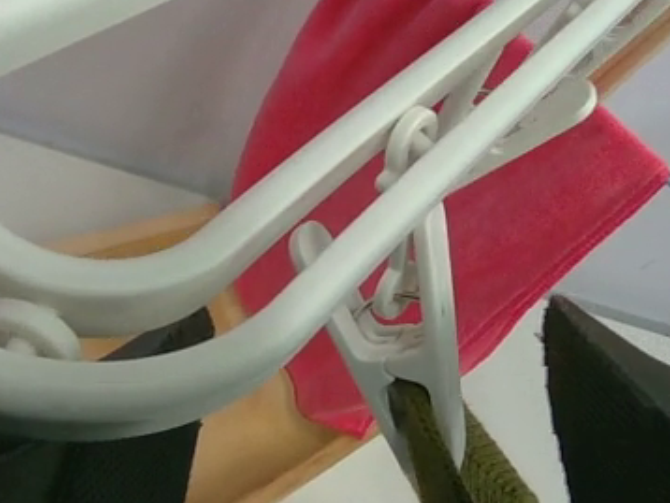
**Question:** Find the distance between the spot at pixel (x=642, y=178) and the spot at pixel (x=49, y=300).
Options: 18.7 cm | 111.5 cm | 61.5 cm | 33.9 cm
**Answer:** 33.9 cm

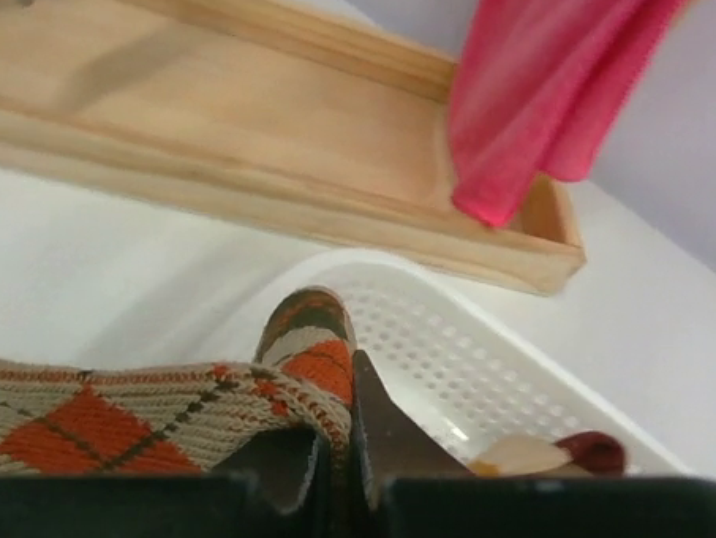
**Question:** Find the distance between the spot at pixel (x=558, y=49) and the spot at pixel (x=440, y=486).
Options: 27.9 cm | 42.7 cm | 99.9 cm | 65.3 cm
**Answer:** 42.7 cm

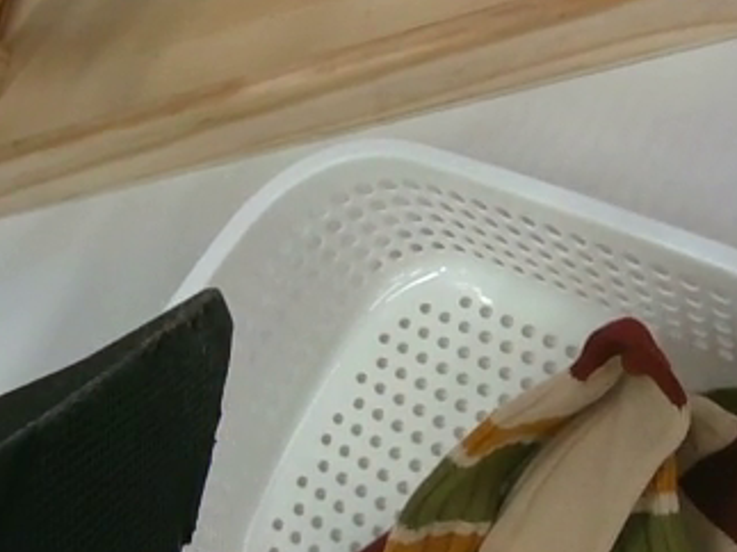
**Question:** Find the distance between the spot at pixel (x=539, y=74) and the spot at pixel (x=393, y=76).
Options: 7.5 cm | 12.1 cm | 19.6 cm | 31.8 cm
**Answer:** 7.5 cm

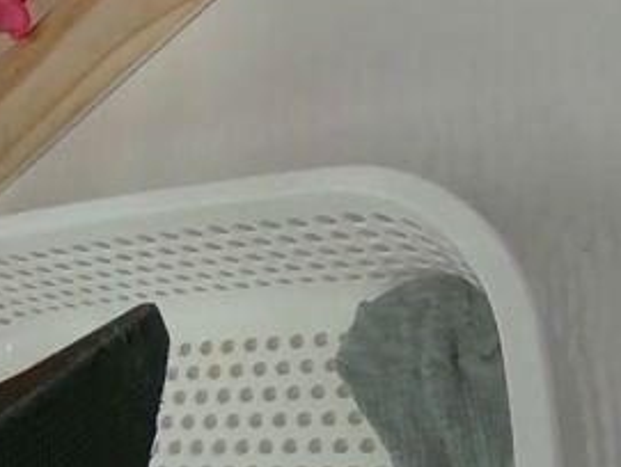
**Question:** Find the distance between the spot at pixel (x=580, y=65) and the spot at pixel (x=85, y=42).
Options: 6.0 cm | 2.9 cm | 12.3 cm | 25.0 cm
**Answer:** 25.0 cm

